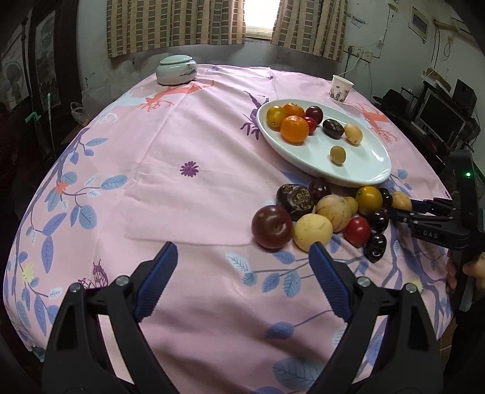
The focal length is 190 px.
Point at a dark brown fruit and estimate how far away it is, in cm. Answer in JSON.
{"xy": [272, 226], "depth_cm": 15.6}
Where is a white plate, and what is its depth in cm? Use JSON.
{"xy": [366, 166], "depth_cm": 27.3}
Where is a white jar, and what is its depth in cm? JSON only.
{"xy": [177, 68], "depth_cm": 44.4}
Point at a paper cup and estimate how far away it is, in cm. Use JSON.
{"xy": [341, 88], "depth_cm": 44.2}
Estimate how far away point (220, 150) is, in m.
0.268
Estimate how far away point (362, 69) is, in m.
0.924
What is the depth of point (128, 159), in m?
0.239
